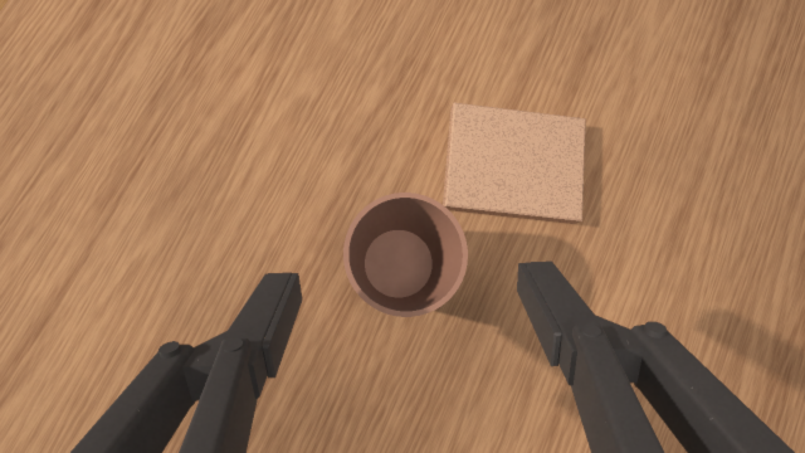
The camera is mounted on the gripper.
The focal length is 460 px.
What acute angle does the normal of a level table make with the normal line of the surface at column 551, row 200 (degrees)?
0°
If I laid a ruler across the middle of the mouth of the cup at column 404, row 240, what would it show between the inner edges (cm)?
4 cm
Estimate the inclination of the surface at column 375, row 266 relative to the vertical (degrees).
90°
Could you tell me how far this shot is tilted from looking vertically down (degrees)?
10°
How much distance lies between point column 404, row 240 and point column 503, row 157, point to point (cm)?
6 cm
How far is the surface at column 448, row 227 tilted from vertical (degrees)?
6°
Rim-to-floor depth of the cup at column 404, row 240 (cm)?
5 cm
